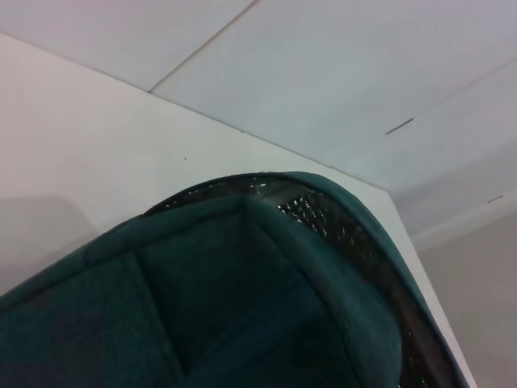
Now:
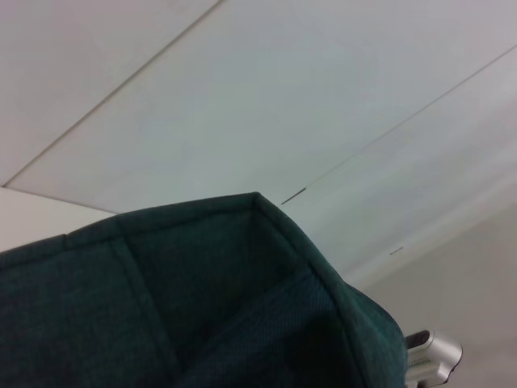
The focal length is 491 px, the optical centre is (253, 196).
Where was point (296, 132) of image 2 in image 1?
[414, 56]
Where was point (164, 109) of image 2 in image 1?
[293, 25]
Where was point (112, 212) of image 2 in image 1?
[232, 128]
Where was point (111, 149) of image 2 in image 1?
[241, 63]
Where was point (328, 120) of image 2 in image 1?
[448, 46]
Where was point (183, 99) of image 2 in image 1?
[312, 15]
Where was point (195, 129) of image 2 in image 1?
[317, 48]
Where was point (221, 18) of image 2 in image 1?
out of view
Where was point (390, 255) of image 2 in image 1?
[489, 204]
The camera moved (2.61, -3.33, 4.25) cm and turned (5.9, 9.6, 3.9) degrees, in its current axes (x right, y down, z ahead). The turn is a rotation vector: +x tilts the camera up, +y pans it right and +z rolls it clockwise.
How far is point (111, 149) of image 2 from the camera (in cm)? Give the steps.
In image 1: (241, 63)
Lens distortion: small
With the camera's turn undone = (241, 63) rotated by (-5.9, -9.6, -3.9) degrees = (151, 118)
Parallax in x = 151 - 111 = 40 px
Pixels from centre = 151 - 253 = -102 px
Depth = (focal length · move right - pixels from centre · move ahead) / parallax = (491 · 2.61 - (-102) · 4.25) / 40 = (1281.51 - (-433.5)) / 40 = 1715.01 / 40 = 42.9 cm
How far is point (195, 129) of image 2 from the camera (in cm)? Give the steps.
In image 1: (317, 48)
Lens distortion: small
With the camera's turn undone = (317, 48) rotated by (-5.9, -9.6, -3.9) degrees = (226, 101)
Parallax in x = 226 - 195 = 31 px
Pixels from centre = 226 - 253 = -27 px
Depth = (focal length · move right - pixels from centre · move ahead) / parallax = (491 · 2.61 - (-27) · 4.25) / 31 = (1281.51 - (-114.75)) / 31 = 1396.26 / 31 = 45.0 cm
